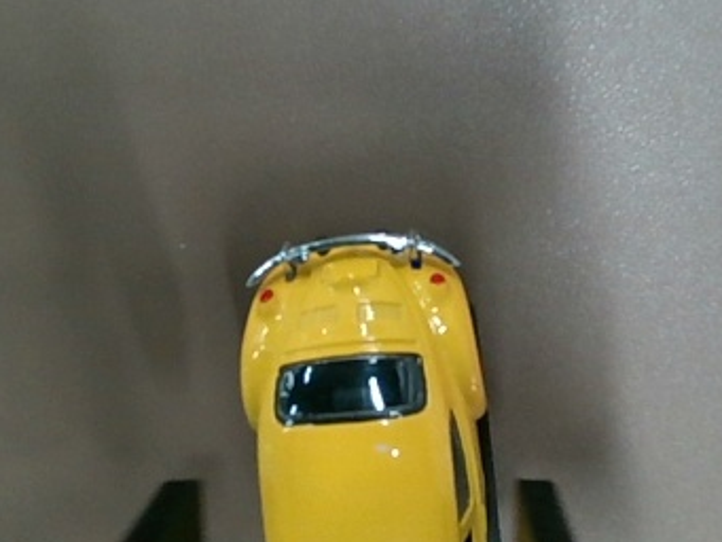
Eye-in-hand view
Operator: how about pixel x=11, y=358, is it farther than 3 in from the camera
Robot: Yes
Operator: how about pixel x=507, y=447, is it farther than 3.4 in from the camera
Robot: Yes
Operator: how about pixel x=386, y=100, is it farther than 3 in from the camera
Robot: Yes
